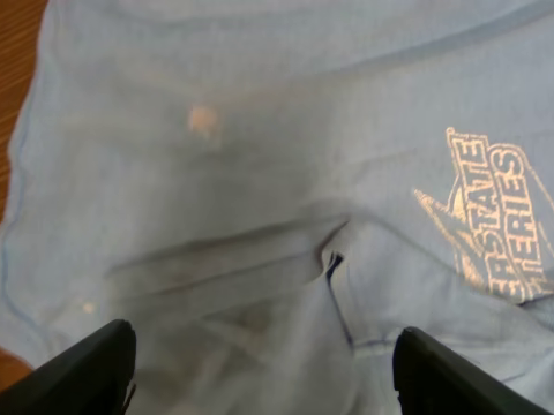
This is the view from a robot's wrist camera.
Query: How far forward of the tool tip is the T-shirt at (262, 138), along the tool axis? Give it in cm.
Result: Still 11.2 cm.
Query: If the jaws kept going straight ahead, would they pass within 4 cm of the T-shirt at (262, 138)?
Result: yes
